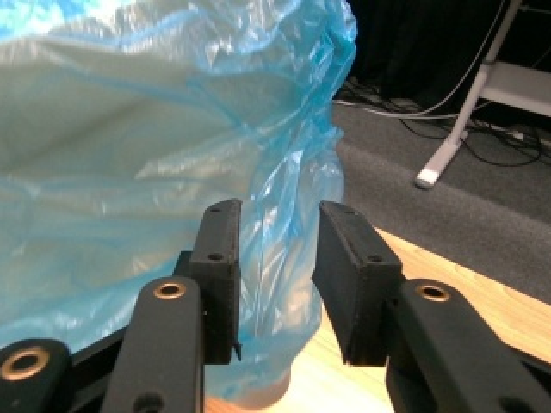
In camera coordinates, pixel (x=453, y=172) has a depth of 1.58m.
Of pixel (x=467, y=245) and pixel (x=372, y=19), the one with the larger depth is pixel (x=372, y=19).
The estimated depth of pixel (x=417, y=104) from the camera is 1.94m.
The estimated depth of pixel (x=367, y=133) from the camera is 1.78m.
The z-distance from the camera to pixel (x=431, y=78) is 1.86m.
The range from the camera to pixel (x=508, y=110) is 1.81m.
